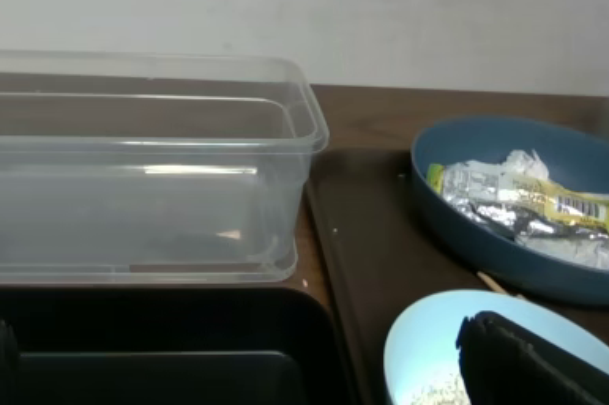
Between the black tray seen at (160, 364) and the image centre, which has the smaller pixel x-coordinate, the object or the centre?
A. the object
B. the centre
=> A. the object
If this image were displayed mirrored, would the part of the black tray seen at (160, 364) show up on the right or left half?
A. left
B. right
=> B. right
